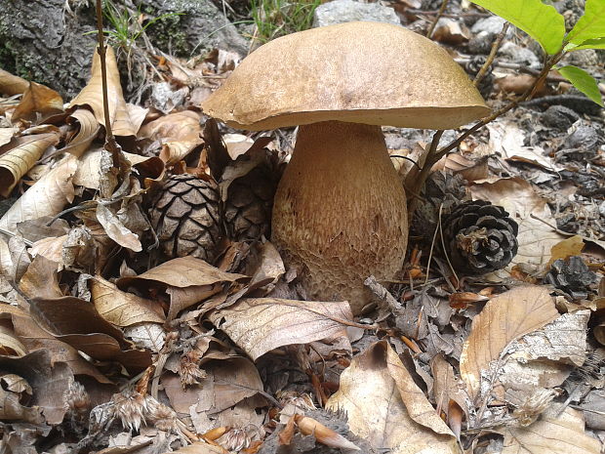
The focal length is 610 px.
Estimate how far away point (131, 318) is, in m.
0.27
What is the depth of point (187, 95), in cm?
44.8
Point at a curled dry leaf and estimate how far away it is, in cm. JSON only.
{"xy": [280, 322], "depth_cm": 26.7}
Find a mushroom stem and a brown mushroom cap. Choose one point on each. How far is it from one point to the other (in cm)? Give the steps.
Mushroom stem: pixel (341, 211), depth ≈ 30.1 cm
Brown mushroom cap: pixel (348, 81), depth ≈ 24.7 cm
Difference across the image ≈ 5.1 cm
Depth difference = 30.1 - 24.7 = 5.4 cm
Straight-line distance = √(difference across the image² + depth difference²) = √(5.1² + 5.4²) = 7.4 cm
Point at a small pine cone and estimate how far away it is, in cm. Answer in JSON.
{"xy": [187, 217], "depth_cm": 30.6}
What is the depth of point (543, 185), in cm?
42.3
